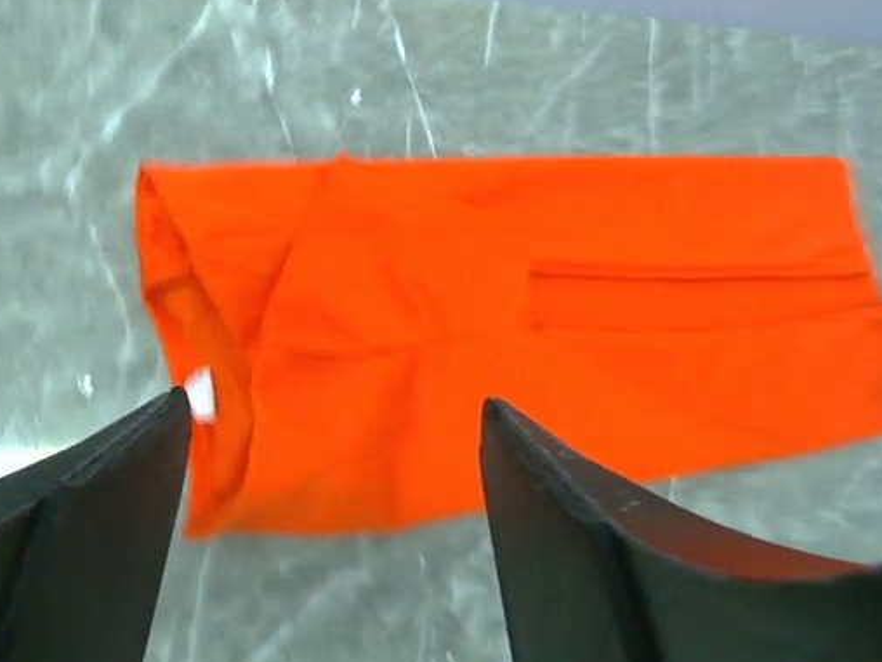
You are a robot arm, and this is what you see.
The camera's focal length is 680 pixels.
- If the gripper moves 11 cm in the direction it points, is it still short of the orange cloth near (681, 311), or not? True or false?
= true
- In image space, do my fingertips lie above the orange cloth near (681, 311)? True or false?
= false
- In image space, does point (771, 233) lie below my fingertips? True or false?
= false
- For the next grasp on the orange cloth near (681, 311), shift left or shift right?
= right
